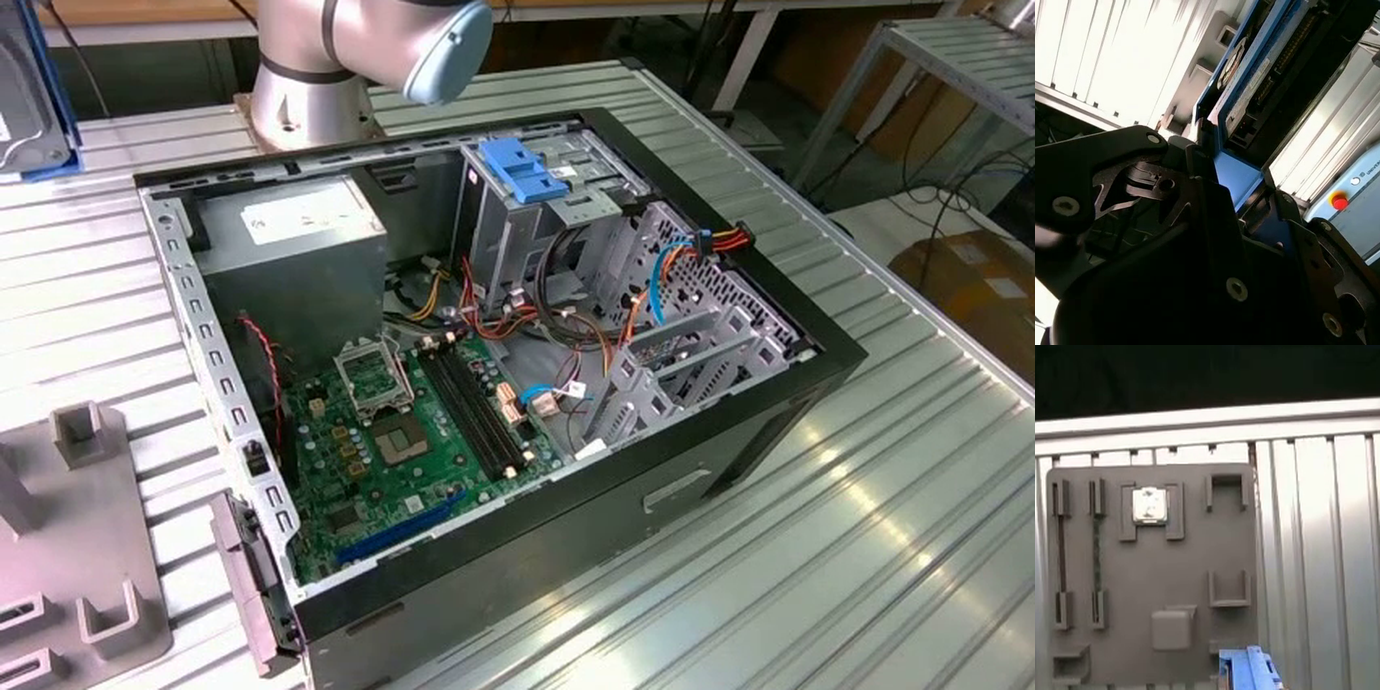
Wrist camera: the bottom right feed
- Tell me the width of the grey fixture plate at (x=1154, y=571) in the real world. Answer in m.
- 0.204 metres
